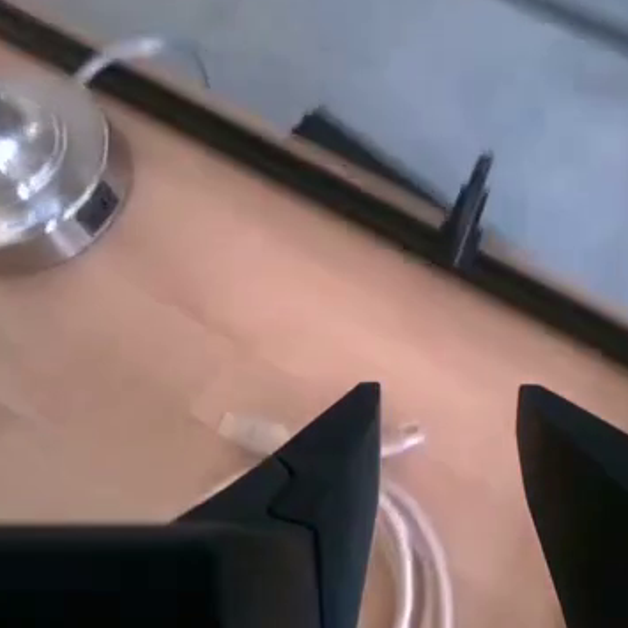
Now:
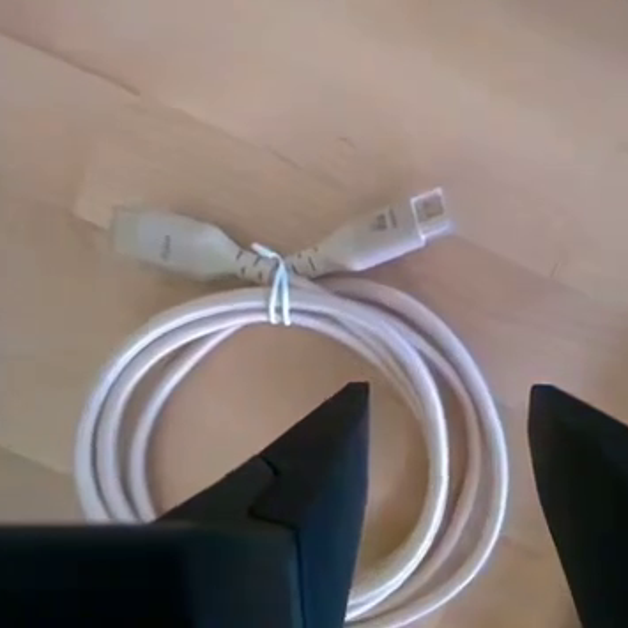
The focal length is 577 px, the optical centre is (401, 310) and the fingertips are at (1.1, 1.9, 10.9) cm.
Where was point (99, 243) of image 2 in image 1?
[205, 434]
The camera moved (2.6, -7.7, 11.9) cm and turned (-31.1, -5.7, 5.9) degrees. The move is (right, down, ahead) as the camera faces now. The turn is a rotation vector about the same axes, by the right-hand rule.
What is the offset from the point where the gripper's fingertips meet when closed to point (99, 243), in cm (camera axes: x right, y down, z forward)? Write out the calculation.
Match in image 1: (205, 434)
Lens distortion: small
Without the rotation = (205, 434) rotated by (31.1, 5.7, -5.9) degrees = (261, 130)
Shift in x = 261 - 99 = 162 px
Pixels from centre = 261 - 401 = -140 px
Depth = (focal length * move right - pixels from centre * move ahead) / shift = (577 * 2.6 - (-140) * 11.9) / 162 = (1500.2 - (-1666)) / 162 = 3166.2 / 162 = 19.5 cm
Right of the camera = (x - centre x) * depth / focal length = (99 - 401) * 19.5 / 577 = -10.2 cm
Down from the camera = (y - centre y) * depth / focal length = (243 - 310) * 19.5 / 577 = -2.3 cm
From the fingertips = (right, down, depth) - fingertips = (-10.2, -2.3, 19.5) - (1.1, 1.9, 10.9) = (-11.3, -4.2, 8.6) cm
Is that point where the fingertips would close? no
